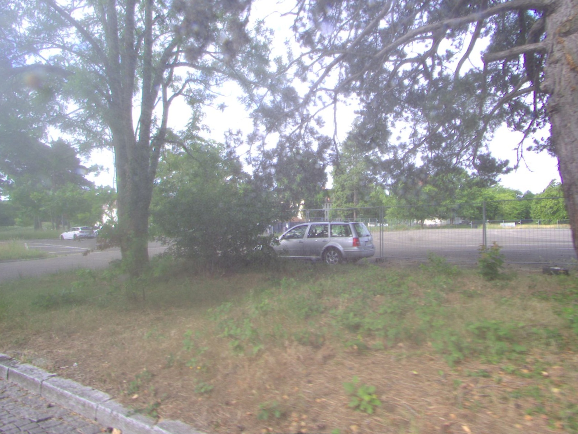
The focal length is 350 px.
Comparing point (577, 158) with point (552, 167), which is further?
point (552, 167)

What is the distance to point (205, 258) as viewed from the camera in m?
8.68

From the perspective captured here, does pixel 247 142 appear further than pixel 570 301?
Yes

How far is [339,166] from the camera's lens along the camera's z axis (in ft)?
32.3

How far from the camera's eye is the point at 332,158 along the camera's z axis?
32.0 ft

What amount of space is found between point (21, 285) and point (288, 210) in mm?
6005

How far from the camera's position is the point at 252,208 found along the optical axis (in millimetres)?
10313

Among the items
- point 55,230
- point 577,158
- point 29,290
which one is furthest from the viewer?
point 55,230

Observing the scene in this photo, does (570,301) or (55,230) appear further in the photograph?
(55,230)

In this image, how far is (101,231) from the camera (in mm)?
5797

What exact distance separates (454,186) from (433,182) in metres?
1.13

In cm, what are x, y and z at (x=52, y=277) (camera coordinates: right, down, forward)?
(-565, 141, 870)

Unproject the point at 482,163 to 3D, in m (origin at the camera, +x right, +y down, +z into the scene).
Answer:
(6.02, -1.61, 10.85)

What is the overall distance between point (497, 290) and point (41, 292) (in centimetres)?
808

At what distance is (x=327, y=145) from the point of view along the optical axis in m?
9.21

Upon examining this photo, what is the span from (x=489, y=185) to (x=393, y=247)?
8911 millimetres

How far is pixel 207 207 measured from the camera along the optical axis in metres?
8.38

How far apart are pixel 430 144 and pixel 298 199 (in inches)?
225

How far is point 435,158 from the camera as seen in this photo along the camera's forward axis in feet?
40.3

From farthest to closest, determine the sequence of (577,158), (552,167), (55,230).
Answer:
(55,230) > (552,167) > (577,158)

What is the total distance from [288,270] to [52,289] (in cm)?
517

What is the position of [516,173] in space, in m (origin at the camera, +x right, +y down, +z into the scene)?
(6.31, -1.17, 9.62)

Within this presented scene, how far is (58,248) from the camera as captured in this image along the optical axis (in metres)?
23.2
